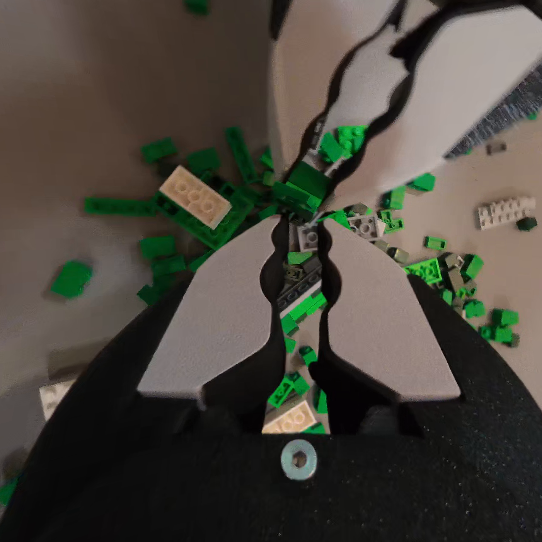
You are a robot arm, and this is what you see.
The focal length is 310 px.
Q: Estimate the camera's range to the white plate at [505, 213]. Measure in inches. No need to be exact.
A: Approx. 8 inches
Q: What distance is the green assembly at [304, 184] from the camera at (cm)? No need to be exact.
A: Approx. 12 centimeters
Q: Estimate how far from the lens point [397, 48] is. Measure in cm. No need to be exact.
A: Approx. 11 centimeters
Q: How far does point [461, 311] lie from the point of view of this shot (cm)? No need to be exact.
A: Approx. 21 centimeters
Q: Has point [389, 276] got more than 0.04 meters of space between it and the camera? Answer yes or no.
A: Yes
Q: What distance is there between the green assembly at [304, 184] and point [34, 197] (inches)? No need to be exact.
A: Approx. 5 inches
